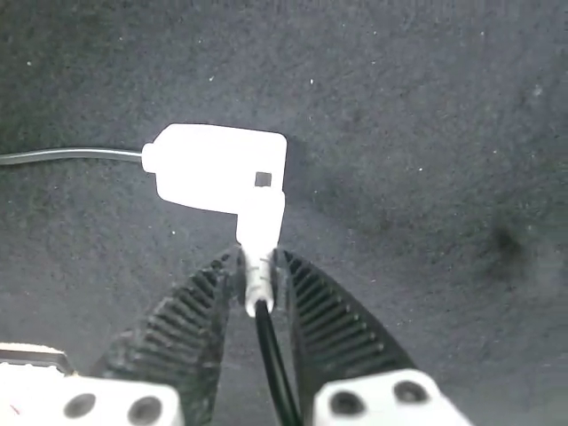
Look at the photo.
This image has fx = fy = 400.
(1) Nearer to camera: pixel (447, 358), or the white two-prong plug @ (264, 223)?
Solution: The white two-prong plug @ (264, 223)
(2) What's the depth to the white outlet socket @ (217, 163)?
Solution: Approximately 149 millimetres
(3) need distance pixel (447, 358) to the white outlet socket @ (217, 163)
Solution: Approximately 163 millimetres
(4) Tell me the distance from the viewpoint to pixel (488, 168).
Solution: Approximately 162 millimetres
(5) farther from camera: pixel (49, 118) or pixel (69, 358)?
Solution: Pixel (69, 358)
